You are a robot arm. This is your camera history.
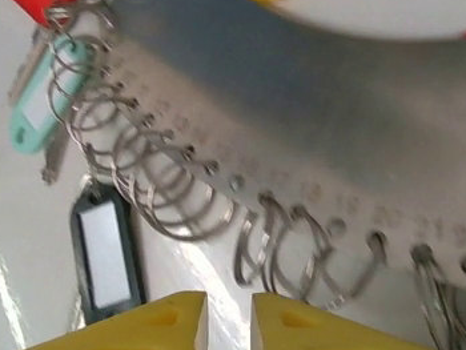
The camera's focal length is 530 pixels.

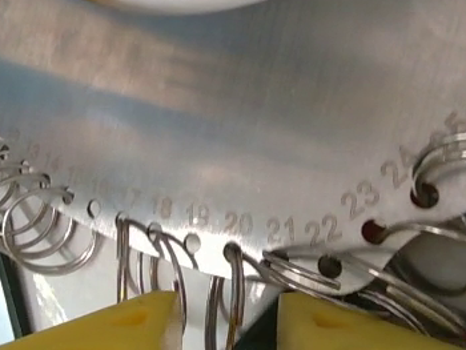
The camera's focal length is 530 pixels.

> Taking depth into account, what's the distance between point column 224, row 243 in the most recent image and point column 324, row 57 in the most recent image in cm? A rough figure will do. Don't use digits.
Four centimetres.
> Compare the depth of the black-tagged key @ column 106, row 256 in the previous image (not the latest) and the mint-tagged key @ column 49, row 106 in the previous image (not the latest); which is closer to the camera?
The black-tagged key.
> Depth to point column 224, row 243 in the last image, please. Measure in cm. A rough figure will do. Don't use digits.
Ten centimetres.
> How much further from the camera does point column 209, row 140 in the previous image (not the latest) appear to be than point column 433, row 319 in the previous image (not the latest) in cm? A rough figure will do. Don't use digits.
Three centimetres.
